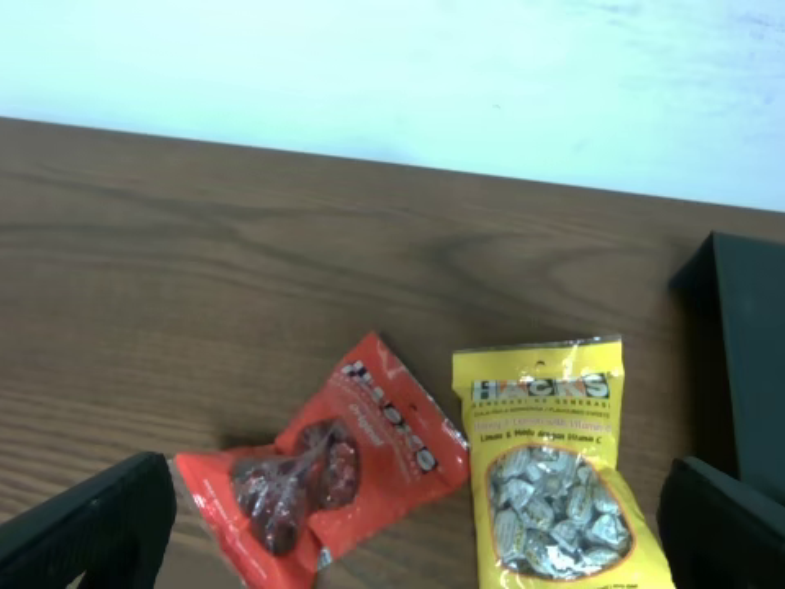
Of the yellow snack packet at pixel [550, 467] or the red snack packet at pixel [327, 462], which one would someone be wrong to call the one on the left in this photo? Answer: the yellow snack packet
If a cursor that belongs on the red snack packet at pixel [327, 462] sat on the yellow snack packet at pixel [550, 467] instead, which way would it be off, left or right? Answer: right
